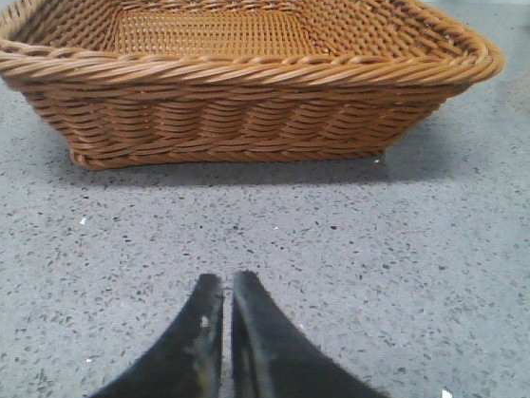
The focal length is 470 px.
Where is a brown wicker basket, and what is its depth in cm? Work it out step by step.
Location: (236, 76)
Opposite edges: (2, 77), (488, 77)
Span in the image = 488 − 2 = 486 px
Physical span ≈ 20.4 cm
Depth = focal length × physical span / span in the image = 470 × 20.4 / 486 = 19.7 cm
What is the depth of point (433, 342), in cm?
16.3
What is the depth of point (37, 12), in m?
0.260
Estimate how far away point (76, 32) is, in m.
0.309
